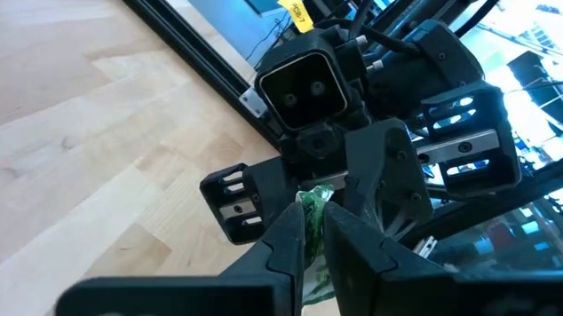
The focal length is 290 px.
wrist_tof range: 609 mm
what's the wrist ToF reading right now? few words 609 mm
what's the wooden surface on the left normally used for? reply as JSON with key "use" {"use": "a work surface for putting things on"}
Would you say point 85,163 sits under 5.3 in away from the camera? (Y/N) N
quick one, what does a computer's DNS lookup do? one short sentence It turns a domain name into an IP address.
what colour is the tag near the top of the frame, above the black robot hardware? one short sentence The tag is yellow.
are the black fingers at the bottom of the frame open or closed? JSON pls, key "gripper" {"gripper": "closed"}
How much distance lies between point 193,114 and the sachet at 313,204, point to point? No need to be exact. Around 13 in
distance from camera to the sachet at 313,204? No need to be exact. Around 4 in
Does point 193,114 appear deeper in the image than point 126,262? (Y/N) Y
